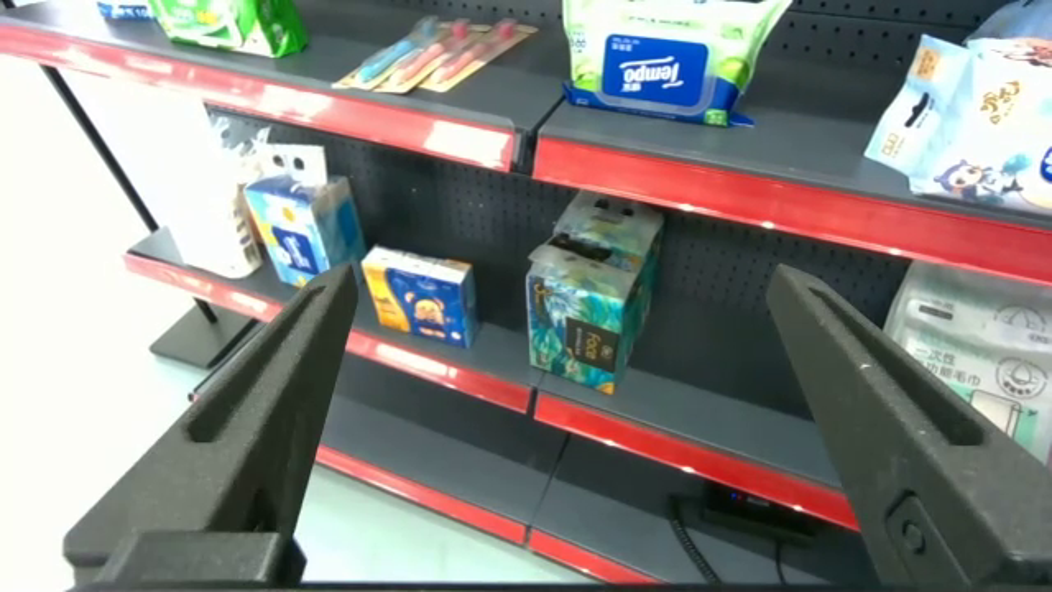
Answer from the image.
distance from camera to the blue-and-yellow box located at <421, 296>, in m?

Approx. 0.754 metres.

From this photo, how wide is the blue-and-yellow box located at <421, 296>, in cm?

Approx. 15.7 centimetres.

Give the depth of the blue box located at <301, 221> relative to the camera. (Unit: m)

Approx. 0.773 metres.

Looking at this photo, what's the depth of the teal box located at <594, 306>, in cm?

Approx. 65.3 centimetres.

